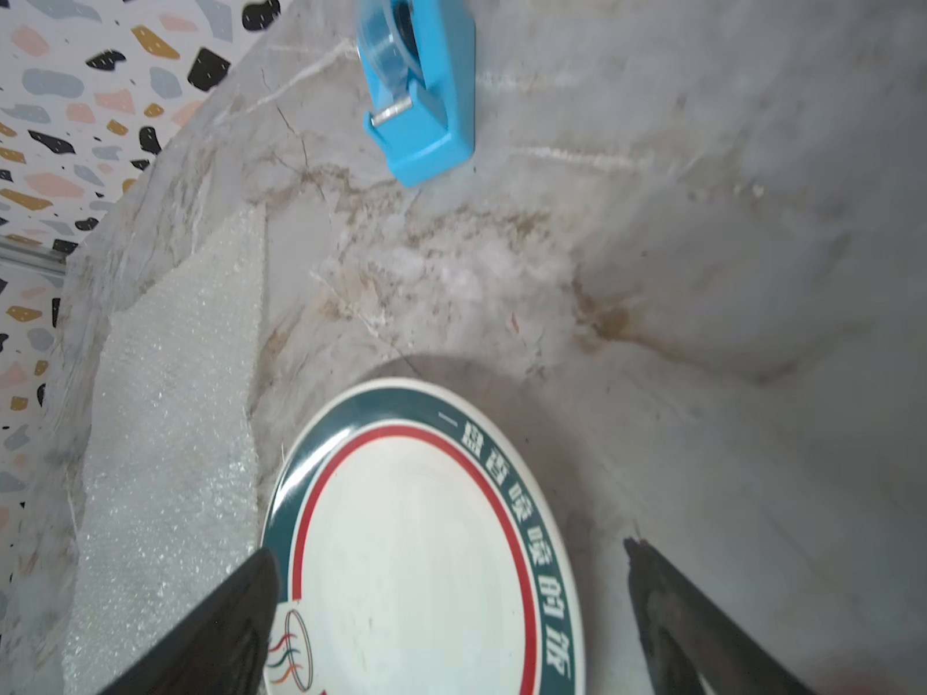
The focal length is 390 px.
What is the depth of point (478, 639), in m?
0.161
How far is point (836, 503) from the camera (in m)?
0.113
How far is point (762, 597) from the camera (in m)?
0.118
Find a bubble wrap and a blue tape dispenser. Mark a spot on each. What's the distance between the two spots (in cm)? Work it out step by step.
Bubble wrap: at (171, 459), depth ≈ 33.6 cm
Blue tape dispenser: at (414, 35), depth ≈ 20.1 cm
Difference across the image ≈ 32.9 cm
Depth difference = 33.6 − 20.1 = 13.5 cm
Total distance = √(difference across the image² + depth difference²) = √(32.9² + 13.5²) = 35.6 cm
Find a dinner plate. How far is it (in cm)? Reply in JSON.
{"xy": [426, 595], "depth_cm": 17.8}
